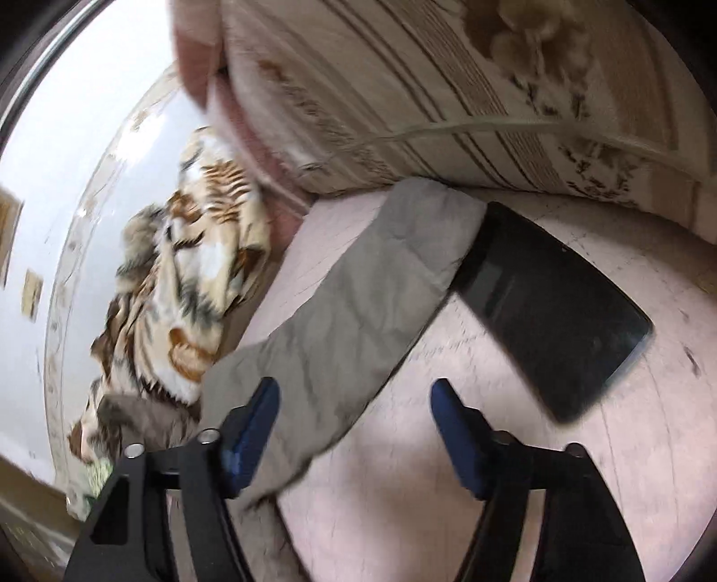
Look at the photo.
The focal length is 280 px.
When pixel <577, 220> and pixel <308, 515> are compared by camera distance, the farther is pixel <308, 515>.
Measured from the camera, pixel <524, 333> is 15.4 cm away.
In the comparison between pixel <435, 362> and pixel <172, 202>, the closer to the camera is pixel <435, 362>.
Straight-line distance, pixel <435, 362> to pixel <442, 269>: 7.3 cm.
The camera sees pixel <442, 269> at a depth of 20.8 cm.
In camera coordinates, pixel <275, 186> has a depth of 48.6 cm.
The straight-line distance between pixel <172, 202> and pixel <577, 220> is 74.4 cm.
